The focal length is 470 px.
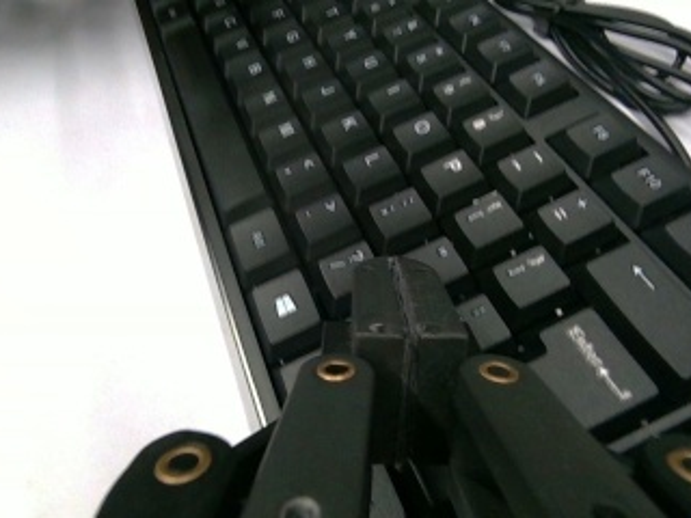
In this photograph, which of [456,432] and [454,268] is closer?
[456,432]

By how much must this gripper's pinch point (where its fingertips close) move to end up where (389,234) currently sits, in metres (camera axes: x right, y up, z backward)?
(0.004, 0.013, -0.015)

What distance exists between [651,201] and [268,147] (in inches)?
4.33

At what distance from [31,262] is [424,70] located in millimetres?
156

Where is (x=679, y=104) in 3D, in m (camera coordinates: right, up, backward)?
(0.108, 0.050, -0.152)

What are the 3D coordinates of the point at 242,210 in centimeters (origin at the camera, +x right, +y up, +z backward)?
(-3.1, 1.5, -14.4)

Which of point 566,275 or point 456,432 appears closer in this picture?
point 456,432

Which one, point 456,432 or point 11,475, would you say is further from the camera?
point 11,475

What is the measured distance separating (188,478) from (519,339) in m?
0.081

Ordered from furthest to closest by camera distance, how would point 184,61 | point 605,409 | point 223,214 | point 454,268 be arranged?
point 184,61
point 223,214
point 454,268
point 605,409

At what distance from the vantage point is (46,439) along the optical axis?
133mm

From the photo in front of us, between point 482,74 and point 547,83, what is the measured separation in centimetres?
2.2

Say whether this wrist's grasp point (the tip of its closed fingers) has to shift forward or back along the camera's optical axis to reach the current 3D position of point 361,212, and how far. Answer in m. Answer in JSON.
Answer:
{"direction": "forward", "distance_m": 0.024}

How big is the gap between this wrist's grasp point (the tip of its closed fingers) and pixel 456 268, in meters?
0.021

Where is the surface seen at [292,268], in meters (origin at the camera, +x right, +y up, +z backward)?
(-0.015, -0.003, -0.129)

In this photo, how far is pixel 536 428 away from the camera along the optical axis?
53 millimetres

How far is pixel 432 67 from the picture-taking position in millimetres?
157

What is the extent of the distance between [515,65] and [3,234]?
198mm

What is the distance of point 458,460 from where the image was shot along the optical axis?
0.228 feet

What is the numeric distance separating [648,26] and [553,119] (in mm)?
65

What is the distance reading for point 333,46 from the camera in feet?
0.571

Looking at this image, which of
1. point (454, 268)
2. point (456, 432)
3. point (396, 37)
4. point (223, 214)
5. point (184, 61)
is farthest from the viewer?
point (184, 61)

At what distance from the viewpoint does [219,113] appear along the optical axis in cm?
17.0

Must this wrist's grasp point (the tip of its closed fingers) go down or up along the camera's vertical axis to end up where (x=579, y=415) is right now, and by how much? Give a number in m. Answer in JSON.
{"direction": "down", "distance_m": 0.026}

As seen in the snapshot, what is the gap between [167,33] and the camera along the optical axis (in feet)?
0.674

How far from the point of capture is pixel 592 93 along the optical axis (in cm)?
14.2

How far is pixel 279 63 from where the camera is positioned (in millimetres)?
178
